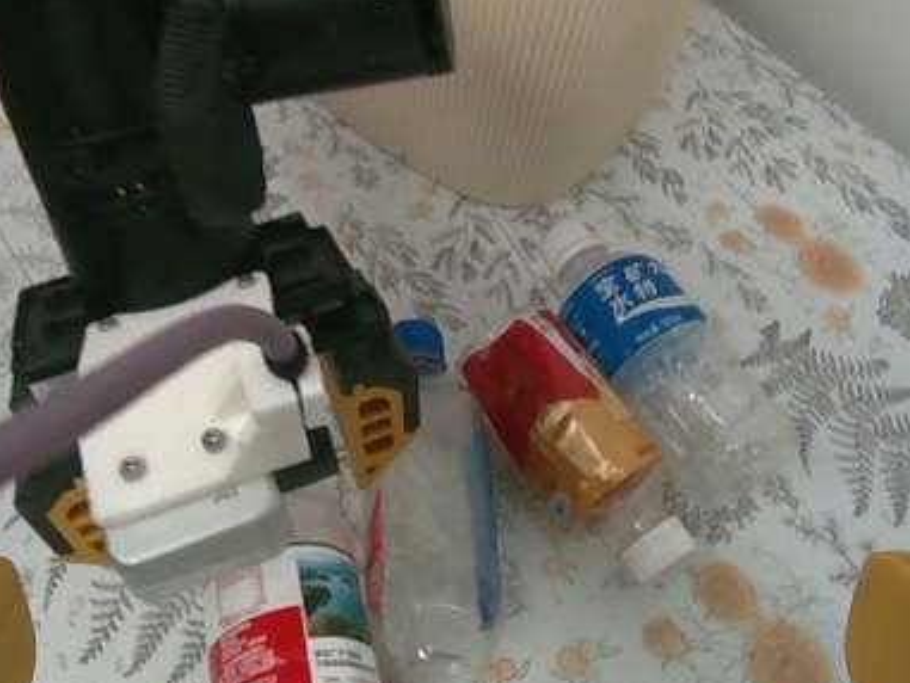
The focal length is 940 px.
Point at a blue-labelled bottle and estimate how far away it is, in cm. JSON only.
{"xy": [727, 438], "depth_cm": 43.3}
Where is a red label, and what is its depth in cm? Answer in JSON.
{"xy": [292, 653], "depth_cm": 33.2}
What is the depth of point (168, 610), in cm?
40.3
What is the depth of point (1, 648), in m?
0.089
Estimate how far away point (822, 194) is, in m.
0.616
